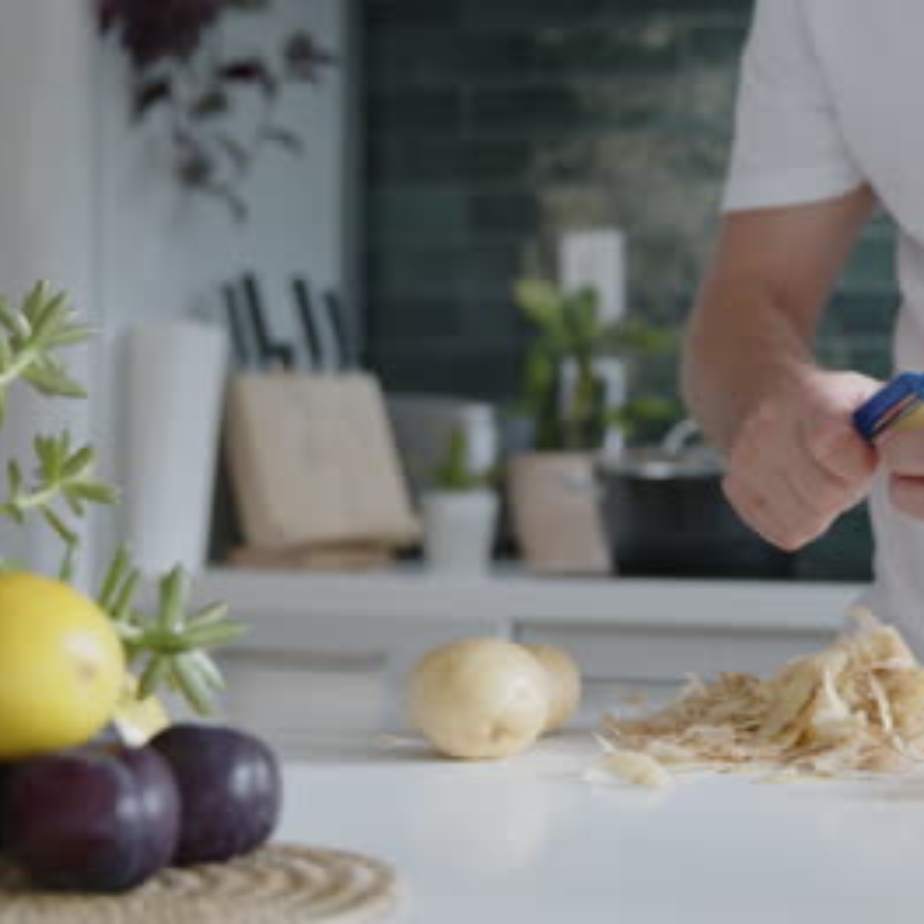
Width across the purple plum near (92,817), please.
a. 0.09m
b. 0.06m
b

Which is further off, the potato peel or the purple plum near (92,817)?
a. the purple plum
b. the potato peel
b

